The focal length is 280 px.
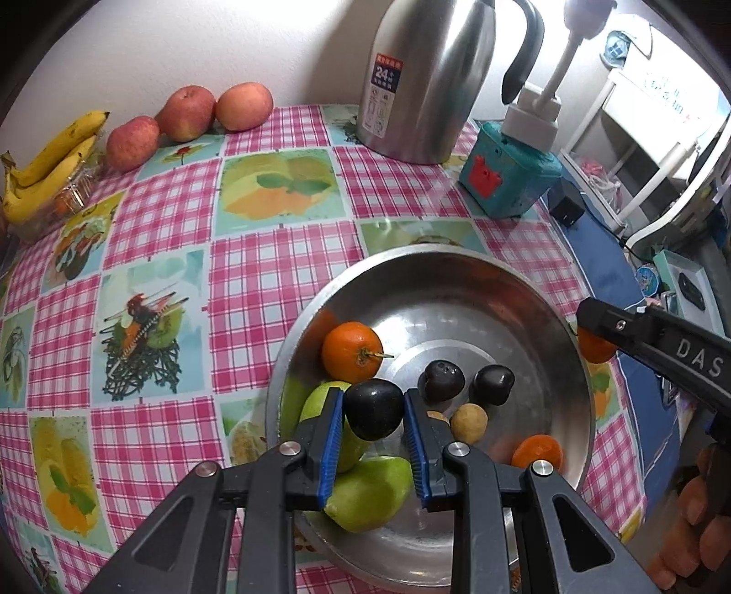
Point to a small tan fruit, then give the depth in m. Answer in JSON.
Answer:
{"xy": [469, 416], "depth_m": 0.159}

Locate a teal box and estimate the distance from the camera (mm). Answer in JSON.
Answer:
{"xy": [509, 176], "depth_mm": 212}

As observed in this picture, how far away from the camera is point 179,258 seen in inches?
7.33

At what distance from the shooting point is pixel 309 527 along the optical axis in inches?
4.32

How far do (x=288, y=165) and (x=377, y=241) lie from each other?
128 mm

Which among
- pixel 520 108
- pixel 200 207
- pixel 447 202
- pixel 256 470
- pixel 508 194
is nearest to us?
pixel 256 470

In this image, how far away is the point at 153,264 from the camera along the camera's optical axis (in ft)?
0.59

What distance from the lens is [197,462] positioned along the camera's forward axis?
137 mm

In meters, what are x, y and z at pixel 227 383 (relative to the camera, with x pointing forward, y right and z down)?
(0.160, -0.092, 0.040)

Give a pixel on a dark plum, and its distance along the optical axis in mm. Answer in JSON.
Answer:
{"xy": [374, 408], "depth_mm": 103}

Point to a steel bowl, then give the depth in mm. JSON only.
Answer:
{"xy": [525, 292], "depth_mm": 195}

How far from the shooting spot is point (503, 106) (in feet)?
1.17

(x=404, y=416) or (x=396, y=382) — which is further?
(x=396, y=382)

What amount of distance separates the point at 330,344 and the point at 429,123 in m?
0.25

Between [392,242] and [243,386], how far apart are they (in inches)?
6.20

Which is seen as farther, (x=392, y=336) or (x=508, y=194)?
(x=508, y=194)

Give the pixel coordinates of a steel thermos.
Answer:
(425, 77)

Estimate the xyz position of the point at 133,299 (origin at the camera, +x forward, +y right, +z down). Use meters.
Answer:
(0.166, -0.190, -0.018)

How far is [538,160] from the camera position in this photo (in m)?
0.19

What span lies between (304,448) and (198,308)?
0.15 metres

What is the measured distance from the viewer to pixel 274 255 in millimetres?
201

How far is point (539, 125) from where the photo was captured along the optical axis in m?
0.16
